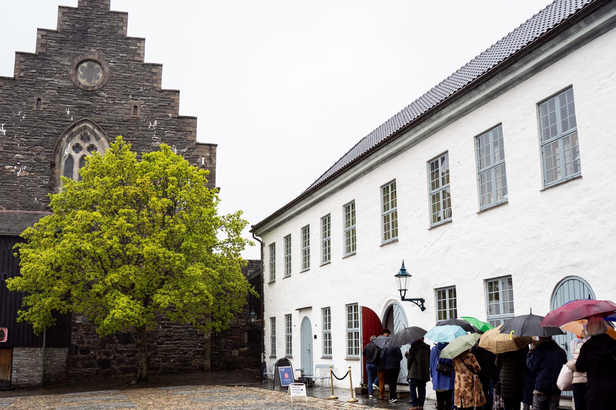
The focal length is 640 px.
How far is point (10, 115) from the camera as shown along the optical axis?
32.1 metres

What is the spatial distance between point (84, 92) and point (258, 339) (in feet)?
51.8

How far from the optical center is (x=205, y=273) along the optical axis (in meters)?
25.1

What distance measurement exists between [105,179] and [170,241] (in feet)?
11.5

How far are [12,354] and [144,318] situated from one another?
6.66 m

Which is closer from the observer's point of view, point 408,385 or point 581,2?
point 581,2

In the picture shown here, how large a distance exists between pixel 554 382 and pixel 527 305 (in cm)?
392

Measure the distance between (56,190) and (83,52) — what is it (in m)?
7.49

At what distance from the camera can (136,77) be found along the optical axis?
1340 inches

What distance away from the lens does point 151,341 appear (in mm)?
31201

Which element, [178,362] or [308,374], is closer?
[308,374]

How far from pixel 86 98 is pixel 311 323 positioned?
58.7 feet

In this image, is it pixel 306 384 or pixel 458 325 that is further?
pixel 306 384

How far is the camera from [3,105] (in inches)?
1264

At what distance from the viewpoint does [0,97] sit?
32.2 m

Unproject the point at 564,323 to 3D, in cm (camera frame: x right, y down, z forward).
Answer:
(304, 141, 750)

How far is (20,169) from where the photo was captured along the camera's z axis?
1244 inches

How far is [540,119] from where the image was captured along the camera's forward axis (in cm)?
1277

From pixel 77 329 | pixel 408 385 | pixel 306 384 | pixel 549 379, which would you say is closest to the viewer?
pixel 549 379

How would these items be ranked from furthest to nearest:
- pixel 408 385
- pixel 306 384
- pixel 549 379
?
pixel 306 384, pixel 408 385, pixel 549 379

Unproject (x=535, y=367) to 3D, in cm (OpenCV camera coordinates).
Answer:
(318, 227, 881)

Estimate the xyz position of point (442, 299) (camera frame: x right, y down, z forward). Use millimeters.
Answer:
(3289, 2318, 15579)

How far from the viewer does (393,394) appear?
1514 cm
